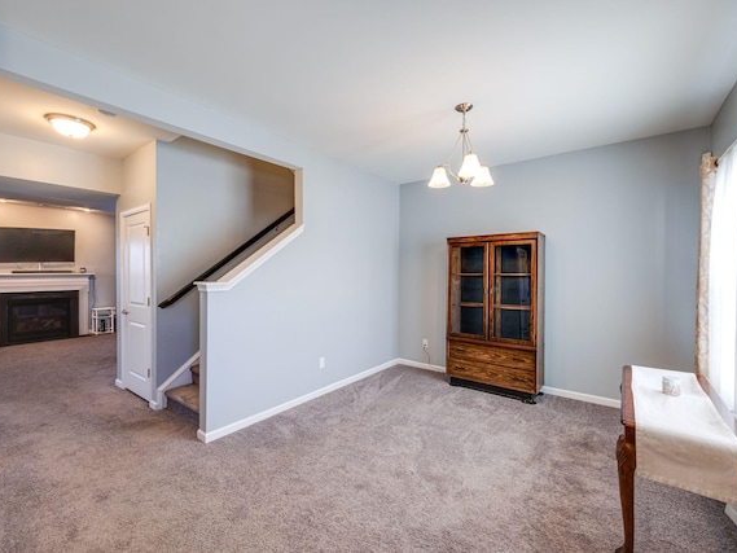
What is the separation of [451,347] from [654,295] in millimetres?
1945

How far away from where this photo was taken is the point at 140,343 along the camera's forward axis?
3.55 metres

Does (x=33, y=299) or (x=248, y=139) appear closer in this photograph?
(x=248, y=139)

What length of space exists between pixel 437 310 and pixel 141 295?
3.42 metres

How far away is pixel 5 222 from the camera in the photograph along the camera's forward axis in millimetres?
6005

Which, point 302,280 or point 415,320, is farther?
point 415,320

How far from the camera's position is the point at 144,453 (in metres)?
2.46

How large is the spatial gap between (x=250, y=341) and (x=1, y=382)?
3397mm

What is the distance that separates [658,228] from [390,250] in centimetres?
279

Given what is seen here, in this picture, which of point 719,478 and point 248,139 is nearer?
point 719,478

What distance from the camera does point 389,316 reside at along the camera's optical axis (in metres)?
4.77

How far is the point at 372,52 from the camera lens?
196 cm

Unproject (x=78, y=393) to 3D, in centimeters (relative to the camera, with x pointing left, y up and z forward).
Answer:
(309, -124, 363)

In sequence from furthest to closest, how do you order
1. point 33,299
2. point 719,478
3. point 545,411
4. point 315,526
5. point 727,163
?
point 33,299 > point 545,411 > point 727,163 > point 315,526 > point 719,478

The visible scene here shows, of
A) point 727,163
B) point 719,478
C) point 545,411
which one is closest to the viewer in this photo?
point 719,478

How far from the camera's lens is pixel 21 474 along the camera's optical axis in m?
2.18

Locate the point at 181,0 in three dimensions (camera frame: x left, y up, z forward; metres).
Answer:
(0.86, 1.26, 1.58)

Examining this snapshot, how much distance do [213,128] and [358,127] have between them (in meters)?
1.16

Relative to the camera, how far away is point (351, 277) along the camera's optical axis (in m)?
4.11

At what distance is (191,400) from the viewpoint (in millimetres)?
3078

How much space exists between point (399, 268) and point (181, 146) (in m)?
2.99

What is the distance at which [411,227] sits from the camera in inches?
190

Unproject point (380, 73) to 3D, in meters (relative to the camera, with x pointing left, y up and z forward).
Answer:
(-0.07, 1.26, 2.16)
